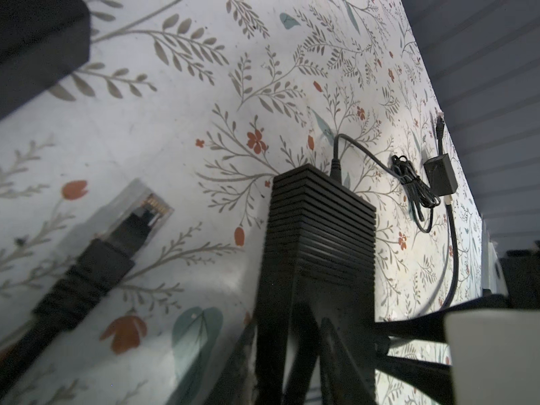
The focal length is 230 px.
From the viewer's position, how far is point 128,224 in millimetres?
80

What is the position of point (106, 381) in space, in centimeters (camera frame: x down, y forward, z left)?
(5.2, 7.5, 5.0)

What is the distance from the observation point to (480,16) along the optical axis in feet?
1.21

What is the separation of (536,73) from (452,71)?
0.12 m

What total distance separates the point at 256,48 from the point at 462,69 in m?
0.50

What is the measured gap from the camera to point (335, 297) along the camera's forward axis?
0.11 meters

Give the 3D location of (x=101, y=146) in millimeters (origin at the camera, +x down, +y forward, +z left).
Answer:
(-18, 86, 59)

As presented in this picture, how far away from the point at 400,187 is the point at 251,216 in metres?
0.20

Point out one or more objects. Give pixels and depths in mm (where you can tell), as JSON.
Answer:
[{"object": "clear connector", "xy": [139, 205]}, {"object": "small power adapter", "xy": [439, 176], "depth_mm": 293}, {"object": "switch", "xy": [318, 228], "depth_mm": 108}]

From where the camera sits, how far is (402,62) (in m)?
0.33

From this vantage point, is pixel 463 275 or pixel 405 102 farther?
pixel 463 275

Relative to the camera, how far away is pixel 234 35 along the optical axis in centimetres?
13.5

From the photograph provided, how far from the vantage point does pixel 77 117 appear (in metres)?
0.08

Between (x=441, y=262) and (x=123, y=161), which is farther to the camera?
(x=441, y=262)

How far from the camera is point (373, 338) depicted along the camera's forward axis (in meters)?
0.12

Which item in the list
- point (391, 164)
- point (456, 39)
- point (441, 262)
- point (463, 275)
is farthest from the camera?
point (456, 39)

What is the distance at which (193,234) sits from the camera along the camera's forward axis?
0.10 metres

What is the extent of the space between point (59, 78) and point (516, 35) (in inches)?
23.86
